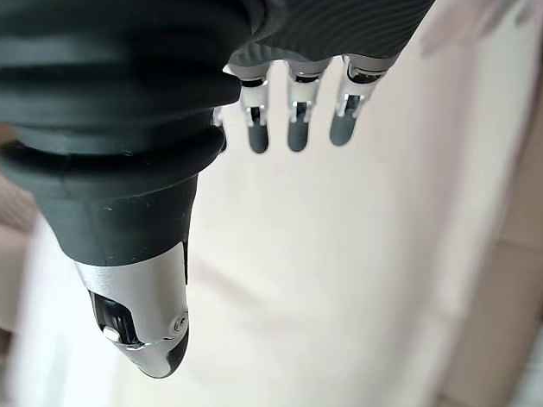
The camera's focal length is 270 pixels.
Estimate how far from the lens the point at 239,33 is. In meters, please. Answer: Depth: 0.063 m.
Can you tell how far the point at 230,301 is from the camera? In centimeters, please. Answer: Approximately 34.6 cm.
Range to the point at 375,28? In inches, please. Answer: 3.6 in or so.
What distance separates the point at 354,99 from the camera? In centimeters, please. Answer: I'd say 15.6 cm.
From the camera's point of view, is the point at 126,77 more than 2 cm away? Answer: Yes
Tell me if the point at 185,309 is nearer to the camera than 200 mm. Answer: Yes
